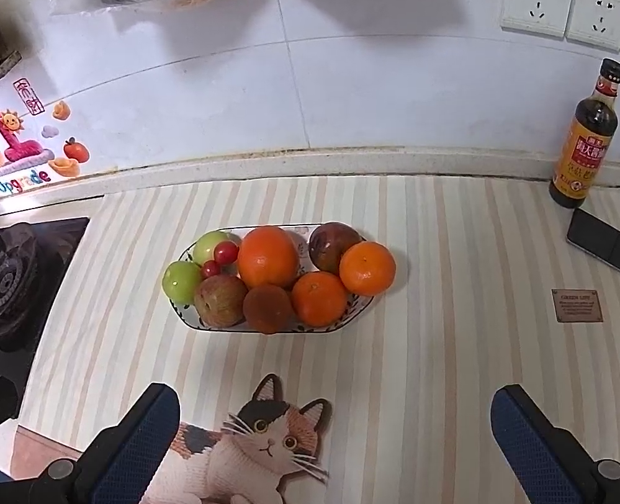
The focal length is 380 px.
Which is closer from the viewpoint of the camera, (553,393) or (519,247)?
(553,393)

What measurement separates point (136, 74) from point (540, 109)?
58.3 cm

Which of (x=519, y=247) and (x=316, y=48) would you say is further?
(x=519, y=247)

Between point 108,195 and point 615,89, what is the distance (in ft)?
2.83

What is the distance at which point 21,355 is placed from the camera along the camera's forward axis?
50.8 cm

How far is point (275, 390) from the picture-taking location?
1.388ft

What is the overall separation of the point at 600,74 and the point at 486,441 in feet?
1.53

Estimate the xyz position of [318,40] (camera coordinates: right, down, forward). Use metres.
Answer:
(0.007, -0.265, 0.430)

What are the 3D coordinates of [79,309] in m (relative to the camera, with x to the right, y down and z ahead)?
(-0.378, 0.086, 0.542)

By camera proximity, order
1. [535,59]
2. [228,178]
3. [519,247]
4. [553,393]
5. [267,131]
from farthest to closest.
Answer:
[228,178], [267,131], [519,247], [535,59], [553,393]

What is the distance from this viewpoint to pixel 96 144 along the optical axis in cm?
60.6

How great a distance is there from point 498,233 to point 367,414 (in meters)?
0.31

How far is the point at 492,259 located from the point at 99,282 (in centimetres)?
59.8

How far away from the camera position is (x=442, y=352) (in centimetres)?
41.5

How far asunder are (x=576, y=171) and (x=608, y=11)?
239 mm

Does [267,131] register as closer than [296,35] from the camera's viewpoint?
No

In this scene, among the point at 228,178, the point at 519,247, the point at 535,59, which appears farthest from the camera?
the point at 228,178

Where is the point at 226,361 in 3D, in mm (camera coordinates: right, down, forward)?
(-103, 133, 454)

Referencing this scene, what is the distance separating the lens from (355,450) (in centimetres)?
36.8

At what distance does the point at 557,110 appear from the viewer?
17.42 inches

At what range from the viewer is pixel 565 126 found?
0.46m

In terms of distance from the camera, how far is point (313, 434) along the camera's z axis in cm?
38.6

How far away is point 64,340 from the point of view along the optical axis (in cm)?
51.2
